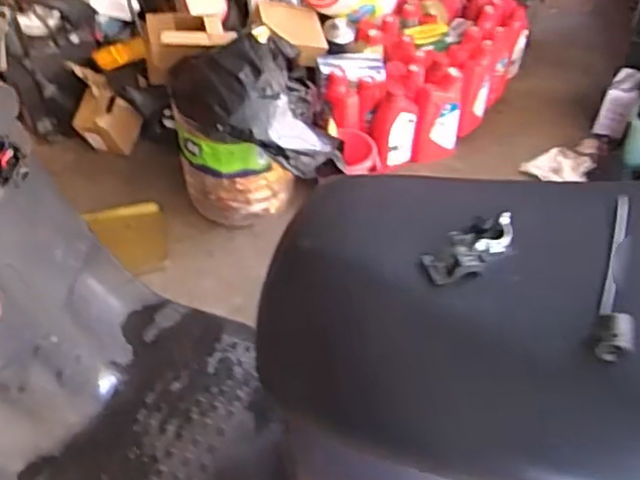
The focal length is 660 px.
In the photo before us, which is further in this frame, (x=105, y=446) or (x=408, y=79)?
(x=408, y=79)

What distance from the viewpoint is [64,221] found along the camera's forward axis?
0.918 meters

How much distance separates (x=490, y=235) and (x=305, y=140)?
91.0 centimetres

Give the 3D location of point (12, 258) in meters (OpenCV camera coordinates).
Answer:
(-0.375, 0.023, 0.803)

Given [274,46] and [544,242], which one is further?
[274,46]

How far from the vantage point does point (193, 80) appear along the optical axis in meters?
1.394

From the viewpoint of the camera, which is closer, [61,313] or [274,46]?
[61,313]

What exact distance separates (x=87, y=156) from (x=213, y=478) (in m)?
1.202

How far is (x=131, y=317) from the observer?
3.394 feet

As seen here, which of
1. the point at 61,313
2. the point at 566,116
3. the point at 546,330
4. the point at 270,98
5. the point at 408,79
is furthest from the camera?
the point at 566,116

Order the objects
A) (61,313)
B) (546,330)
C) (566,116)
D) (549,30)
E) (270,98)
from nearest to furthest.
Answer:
(546,330) < (61,313) < (270,98) < (566,116) < (549,30)

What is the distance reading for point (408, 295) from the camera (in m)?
0.449

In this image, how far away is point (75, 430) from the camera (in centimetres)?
89.6

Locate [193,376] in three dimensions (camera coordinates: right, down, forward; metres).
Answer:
(-0.183, 0.197, 0.950)

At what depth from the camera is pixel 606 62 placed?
226.2 centimetres

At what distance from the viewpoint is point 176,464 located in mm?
859

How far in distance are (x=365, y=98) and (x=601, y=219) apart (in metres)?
1.216

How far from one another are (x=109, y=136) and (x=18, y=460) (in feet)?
3.338

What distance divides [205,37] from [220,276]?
1.772 ft

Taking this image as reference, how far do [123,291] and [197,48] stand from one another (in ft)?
2.205

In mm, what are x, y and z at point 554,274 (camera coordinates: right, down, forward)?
(159, 23, 445)

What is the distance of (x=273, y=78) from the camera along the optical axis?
1.326 metres

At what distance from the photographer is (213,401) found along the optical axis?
920mm
